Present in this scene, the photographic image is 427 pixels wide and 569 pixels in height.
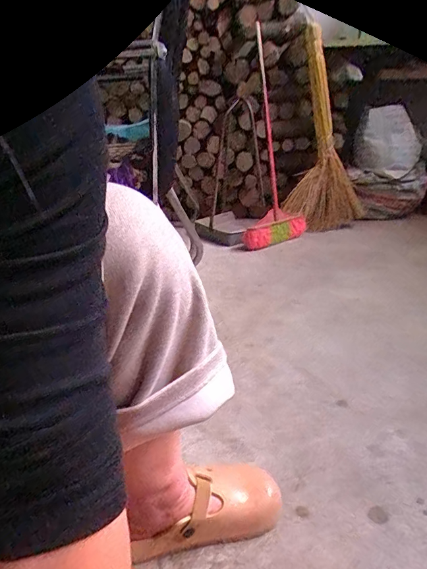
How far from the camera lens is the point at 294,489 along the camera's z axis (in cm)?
62.0

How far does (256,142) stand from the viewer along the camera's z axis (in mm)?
1506

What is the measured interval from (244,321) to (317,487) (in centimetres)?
50.8

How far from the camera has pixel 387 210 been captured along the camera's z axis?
1619 millimetres

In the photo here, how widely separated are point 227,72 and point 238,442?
131.0 centimetres

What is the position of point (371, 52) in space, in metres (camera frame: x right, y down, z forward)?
(0.570, -0.839, 1.433)

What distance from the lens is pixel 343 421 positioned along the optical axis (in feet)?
2.454

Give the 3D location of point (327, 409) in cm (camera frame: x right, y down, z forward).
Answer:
(22.4, 24.5, 77.8)

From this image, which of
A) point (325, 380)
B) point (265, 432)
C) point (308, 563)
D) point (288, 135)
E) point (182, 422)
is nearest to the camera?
point (182, 422)

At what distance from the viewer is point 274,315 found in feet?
3.650

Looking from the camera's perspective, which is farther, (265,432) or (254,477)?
(265,432)

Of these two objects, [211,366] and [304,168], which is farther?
[304,168]

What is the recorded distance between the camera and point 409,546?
0.536 metres

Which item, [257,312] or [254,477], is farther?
[257,312]

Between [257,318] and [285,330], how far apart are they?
88 millimetres

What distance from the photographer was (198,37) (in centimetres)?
144.6

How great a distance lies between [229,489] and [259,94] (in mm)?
1327

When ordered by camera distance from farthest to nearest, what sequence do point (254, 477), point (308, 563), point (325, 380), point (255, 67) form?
1. point (255, 67)
2. point (325, 380)
3. point (254, 477)
4. point (308, 563)

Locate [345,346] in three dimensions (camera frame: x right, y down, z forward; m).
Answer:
(0.328, 0.153, 0.984)

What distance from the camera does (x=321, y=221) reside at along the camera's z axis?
5.636 feet

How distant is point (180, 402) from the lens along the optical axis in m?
0.345

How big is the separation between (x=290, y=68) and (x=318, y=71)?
14.9cm

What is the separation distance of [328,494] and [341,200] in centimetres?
126.9
